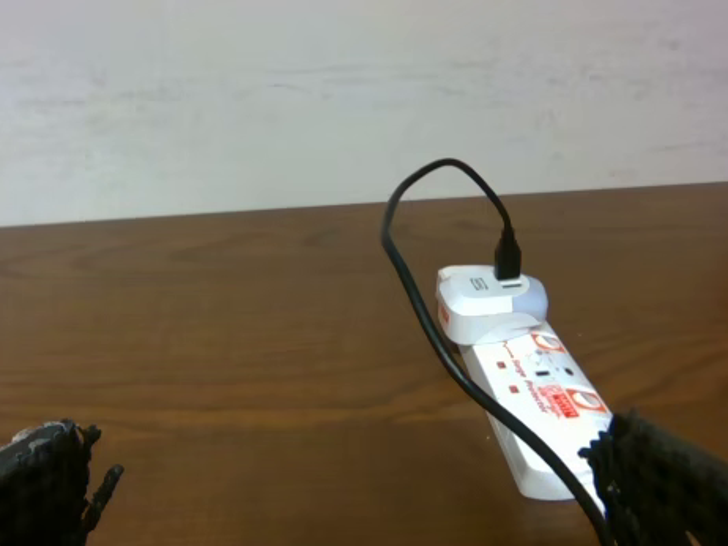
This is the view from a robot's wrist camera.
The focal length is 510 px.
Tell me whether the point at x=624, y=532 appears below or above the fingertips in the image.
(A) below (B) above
A
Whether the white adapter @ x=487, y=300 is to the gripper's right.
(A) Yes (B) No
A
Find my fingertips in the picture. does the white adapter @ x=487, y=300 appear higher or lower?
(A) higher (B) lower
A
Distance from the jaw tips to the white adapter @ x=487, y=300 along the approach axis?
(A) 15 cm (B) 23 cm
B
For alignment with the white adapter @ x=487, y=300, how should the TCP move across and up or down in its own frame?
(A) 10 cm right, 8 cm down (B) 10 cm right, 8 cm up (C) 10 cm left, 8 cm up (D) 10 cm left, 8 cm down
A
